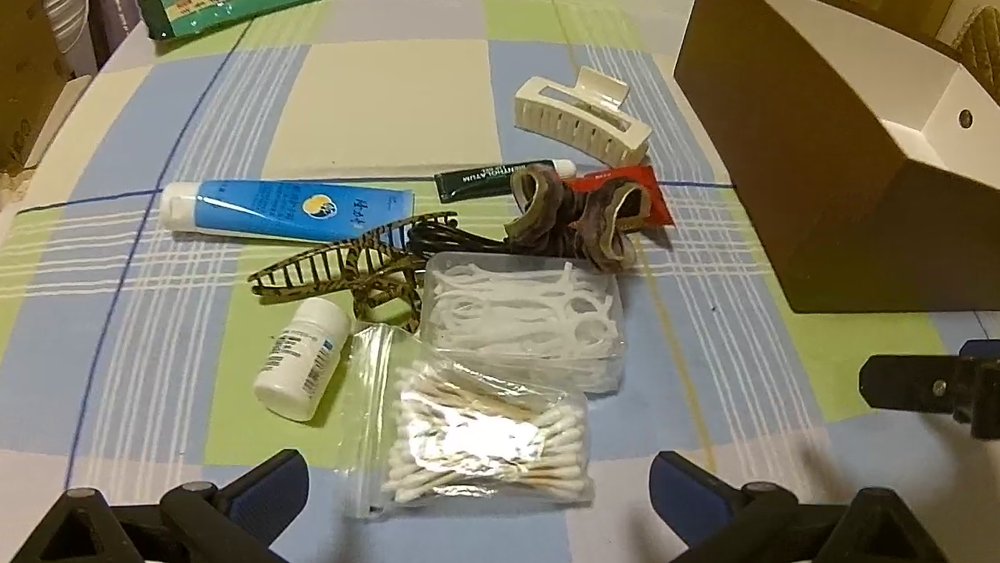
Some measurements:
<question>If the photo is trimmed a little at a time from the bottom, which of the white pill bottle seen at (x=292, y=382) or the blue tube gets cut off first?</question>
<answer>The white pill bottle</answer>
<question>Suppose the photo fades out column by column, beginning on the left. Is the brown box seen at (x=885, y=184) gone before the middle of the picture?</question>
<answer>No</answer>
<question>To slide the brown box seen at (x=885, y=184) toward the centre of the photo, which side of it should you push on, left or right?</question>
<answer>Right</answer>
